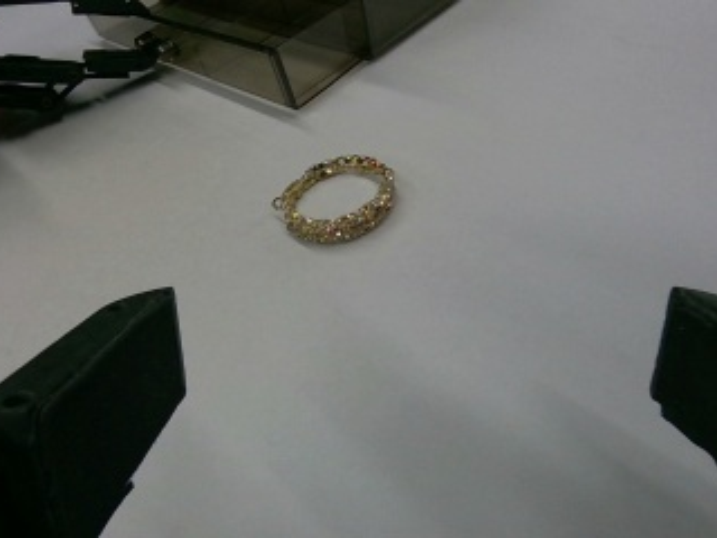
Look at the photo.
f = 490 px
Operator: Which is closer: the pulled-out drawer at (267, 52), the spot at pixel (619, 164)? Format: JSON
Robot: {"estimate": "spot at pixel (619, 164)"}
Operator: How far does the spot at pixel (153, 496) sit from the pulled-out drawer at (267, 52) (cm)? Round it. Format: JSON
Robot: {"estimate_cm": 18}
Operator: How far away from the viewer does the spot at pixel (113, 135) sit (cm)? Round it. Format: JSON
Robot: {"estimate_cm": 27}
